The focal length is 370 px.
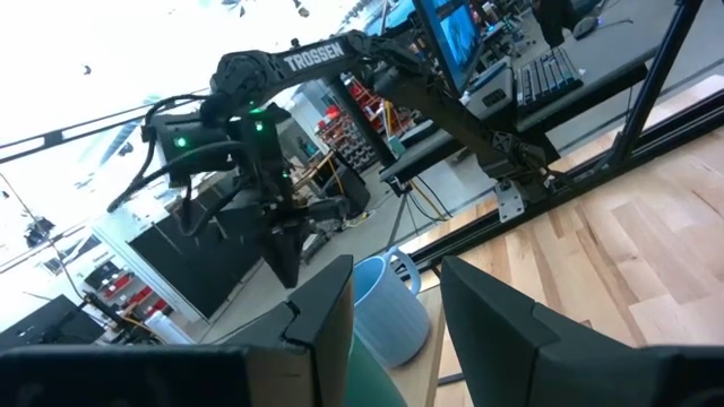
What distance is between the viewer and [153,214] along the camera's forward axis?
4.607m

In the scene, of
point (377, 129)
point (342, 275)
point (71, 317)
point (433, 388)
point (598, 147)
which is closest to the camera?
point (342, 275)

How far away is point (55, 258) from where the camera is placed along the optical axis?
378.2 cm

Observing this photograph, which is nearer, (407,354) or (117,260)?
(407,354)

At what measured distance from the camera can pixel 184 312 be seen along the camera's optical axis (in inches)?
189.93

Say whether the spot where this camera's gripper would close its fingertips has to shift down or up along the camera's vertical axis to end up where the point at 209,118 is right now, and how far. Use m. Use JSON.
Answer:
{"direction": "up", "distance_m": 0.115}

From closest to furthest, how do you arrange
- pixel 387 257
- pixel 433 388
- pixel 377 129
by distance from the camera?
1. pixel 433 388
2. pixel 387 257
3. pixel 377 129

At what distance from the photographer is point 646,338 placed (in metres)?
0.382

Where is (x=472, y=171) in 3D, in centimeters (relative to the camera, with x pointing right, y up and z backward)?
(102.4, 34.3, -349.9)

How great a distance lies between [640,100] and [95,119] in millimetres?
3642

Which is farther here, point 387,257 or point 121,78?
point 121,78

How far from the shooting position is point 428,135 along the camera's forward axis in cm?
119.9

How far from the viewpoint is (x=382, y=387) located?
0.906 ft

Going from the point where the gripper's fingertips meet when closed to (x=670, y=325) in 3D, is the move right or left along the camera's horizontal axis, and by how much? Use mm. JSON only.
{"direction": "right", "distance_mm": 308}

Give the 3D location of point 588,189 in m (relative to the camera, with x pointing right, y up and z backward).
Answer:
(0.401, 0.032, -0.651)

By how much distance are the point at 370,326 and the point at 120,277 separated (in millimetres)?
4844

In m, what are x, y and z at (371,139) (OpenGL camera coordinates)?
(0.021, 0.215, -1.169)

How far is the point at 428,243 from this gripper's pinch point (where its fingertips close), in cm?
80.6

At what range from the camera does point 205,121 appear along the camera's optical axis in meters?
0.393

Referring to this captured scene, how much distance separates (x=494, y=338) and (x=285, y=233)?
0.372 meters

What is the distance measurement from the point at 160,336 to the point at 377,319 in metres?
3.492

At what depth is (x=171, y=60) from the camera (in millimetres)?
3526

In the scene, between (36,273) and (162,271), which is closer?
(36,273)

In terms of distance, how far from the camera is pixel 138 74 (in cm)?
332.8

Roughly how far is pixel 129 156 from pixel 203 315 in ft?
7.355

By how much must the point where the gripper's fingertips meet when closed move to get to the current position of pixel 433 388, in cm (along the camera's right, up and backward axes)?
(5.3, -14.7, -22.4)

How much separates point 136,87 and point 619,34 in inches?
145.34
